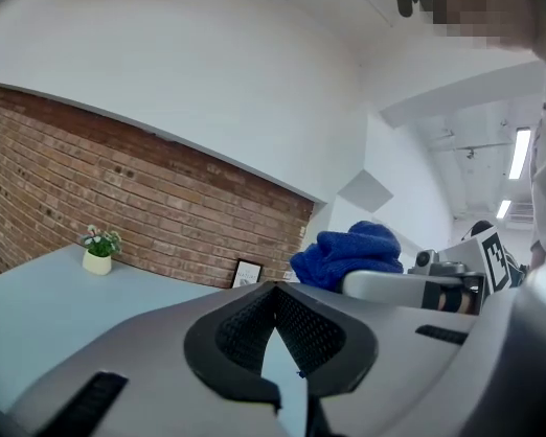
Which is farther away in this picture, pixel column 274, row 156 or pixel column 182, row 312?
Answer: Pixel column 274, row 156
Which object has the greater depth, pixel column 385, row 201 or pixel column 399, row 226?
Answer: Pixel column 399, row 226
For the log: distance between pixel column 300, row 324 and pixel column 274, row 156?
Answer: ~30.2 inches
Which is nearer in depth, pixel column 300, row 324 or pixel column 308, row 194?
Answer: Pixel column 300, row 324
